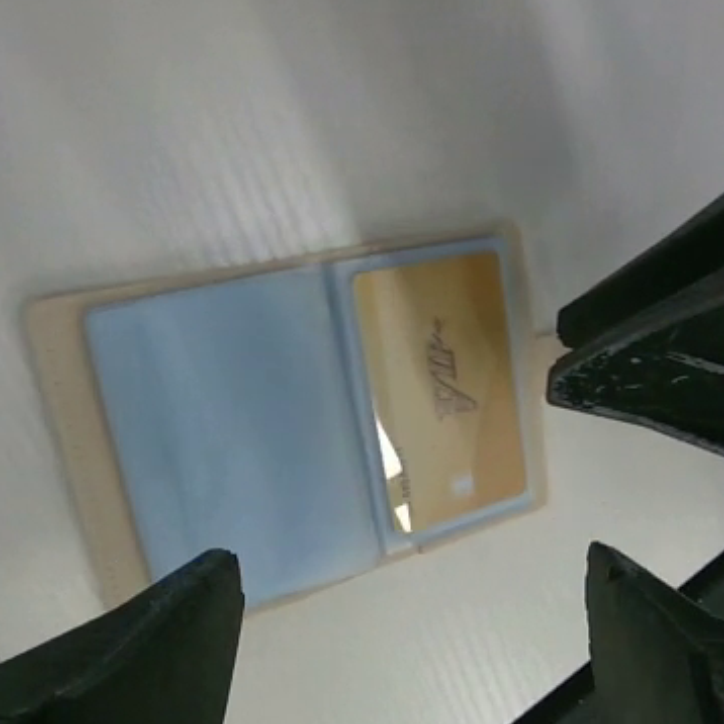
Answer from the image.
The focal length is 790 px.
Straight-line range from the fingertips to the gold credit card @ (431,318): 13 centimeters.
